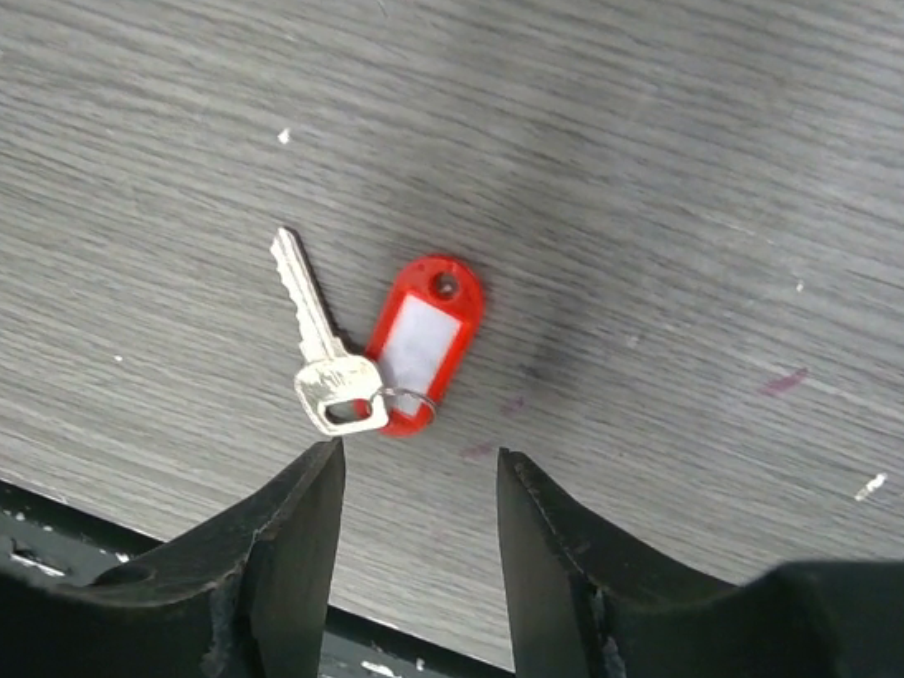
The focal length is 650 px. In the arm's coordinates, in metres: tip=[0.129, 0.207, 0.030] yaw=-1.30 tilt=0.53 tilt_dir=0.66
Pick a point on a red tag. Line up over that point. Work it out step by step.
Red tag: pixel (435, 305)
Where the gripper would land: (435, 428)
Gap right in the picture ~ 0.001 m
Gap up in the picture ~ 0.034 m
Picture right, in the arm's axes = (cos(yaw), sin(yaw)) = (cos(-1.30), sin(-1.30)) = (0.267, -0.964)
Picture up, in the arm's axes = (-sin(yaw), cos(yaw)) = (0.964, 0.267)
Move = gap right * picture right + gap up * picture up = 0.001 * (0.267, -0.964) + 0.034 * (0.964, 0.267) = (0.033, 0.008) m
New position = tip + move = (0.129, 0.207) + (0.033, 0.008) = (0.162, 0.215) m
Distance to move = sqrt(0.033**2 + 0.008**2) = 0.034 m
Lined up to begin with (within 0.02 m)? 0.034 >= 0.02, so no
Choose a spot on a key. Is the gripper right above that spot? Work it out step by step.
Key: pixel (336, 379)
Where the gripper would land: (435, 428)
Gap right in the picture ~ -0.024 m
Gap up in the picture ~ 0.013 m
Picture right, in the arm's axes = (cos(yaw), sin(yaw)) = (cos(-1.30), sin(-1.30)) = (0.267, -0.964)
Picture up, in the arm's axes = (-sin(yaw), cos(yaw)) = (0.964, 0.267)
Move = gap right * picture right + gap up * picture up = -0.024 * (0.267, -0.964) + 0.013 * (0.964, 0.267) = (0.006, 0.027) m
New position = tip + move = (0.129, 0.207) + (0.006, 0.027) = (0.135, 0.234) m
Distance to move = sqrt(0.006**2 + 0.027**2) = 0.028 m
Lined up (within 0.02 m)? 0.028 >= 0.02, so no
